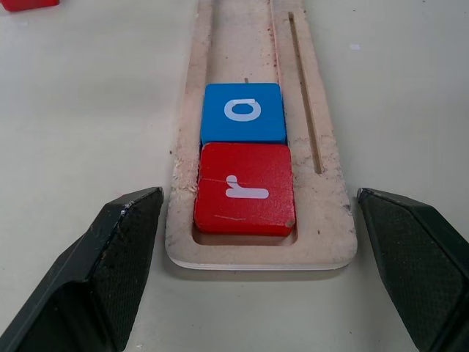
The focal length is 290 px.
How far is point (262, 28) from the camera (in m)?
0.144
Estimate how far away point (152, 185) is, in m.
0.100
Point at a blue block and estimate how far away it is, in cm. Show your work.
Location: (242, 111)
Opposite edges: (202, 113), (282, 113)
Size in the image = 282 − 202 = 80 px
True size ≈ 2.9 cm
Distance = focal length × true size / size in the image = 290 × 2.9 / 80 = 10.5 cm
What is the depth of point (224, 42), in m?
0.138
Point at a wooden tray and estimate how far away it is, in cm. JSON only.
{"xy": [246, 40], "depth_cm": 13.9}
